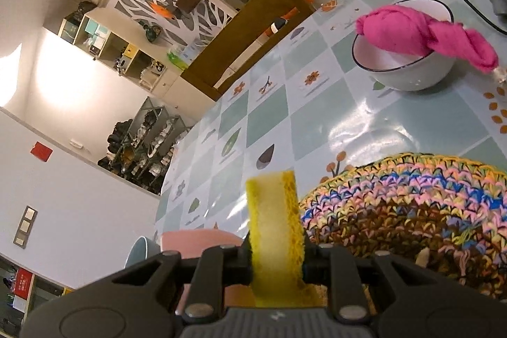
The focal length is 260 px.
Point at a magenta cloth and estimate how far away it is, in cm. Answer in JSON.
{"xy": [419, 34], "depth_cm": 15.5}
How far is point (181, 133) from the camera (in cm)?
278.5
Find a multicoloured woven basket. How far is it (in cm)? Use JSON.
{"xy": [436, 209], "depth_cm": 16.7}
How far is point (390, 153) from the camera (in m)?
0.227
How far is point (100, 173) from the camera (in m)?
1.515
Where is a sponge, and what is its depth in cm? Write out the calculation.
Position in the image: (276, 226)
Edges: (251, 249), (304, 237)
Apparent size = √((304 − 251)² + (249 − 237)²) = 54 px
Physical size ≈ 2.3 cm
Distance = focal length × physical size / apparent size = 260 × 2.3 / 54 = 11.1 cm
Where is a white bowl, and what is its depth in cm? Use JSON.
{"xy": [401, 76], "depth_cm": 19.3}
